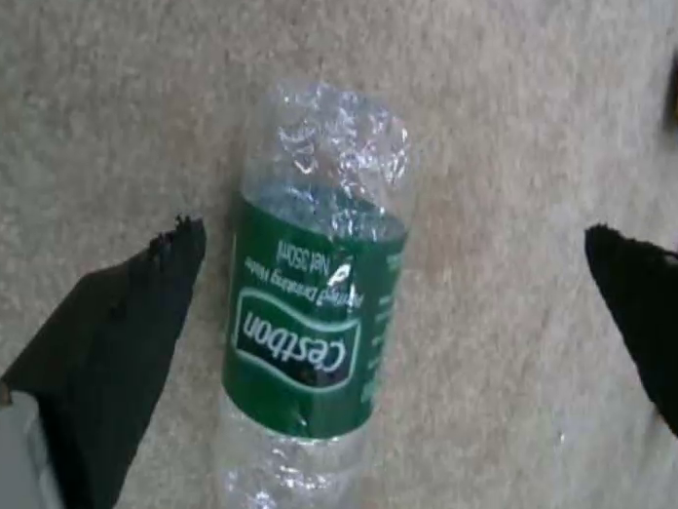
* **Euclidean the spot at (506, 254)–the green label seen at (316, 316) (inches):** 7.8
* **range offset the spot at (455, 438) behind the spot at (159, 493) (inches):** 4.6
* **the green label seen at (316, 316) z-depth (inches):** 6.1
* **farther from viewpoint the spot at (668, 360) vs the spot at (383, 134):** spot at (383, 134)
